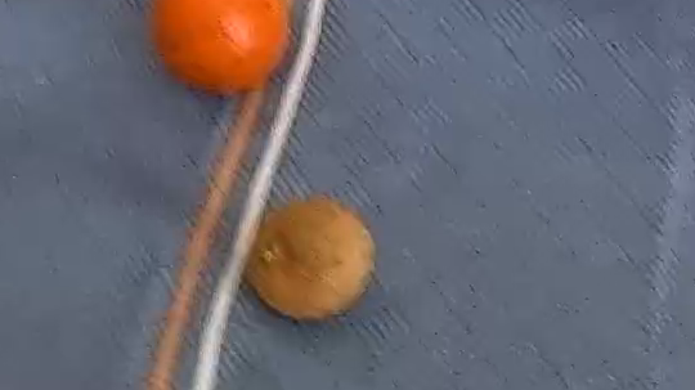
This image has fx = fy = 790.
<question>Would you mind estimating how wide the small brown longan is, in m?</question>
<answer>~0.027 meters</answer>
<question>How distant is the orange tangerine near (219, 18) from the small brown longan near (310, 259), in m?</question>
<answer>~0.063 meters</answer>
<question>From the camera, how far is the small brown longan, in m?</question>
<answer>~0.163 meters</answer>
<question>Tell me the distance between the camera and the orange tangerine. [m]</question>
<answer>~0.177 meters</answer>
